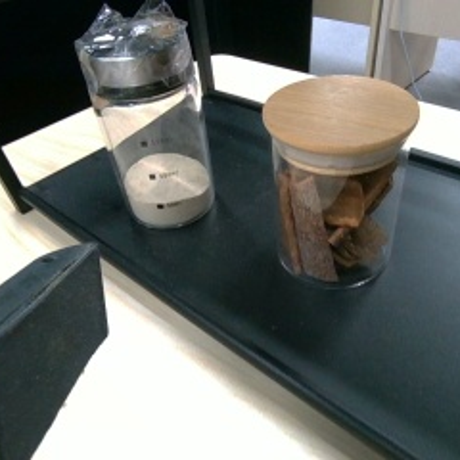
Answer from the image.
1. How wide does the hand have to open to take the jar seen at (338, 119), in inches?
2.3 in
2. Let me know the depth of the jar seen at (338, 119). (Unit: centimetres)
17.3 cm
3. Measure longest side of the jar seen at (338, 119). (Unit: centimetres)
10.4 cm
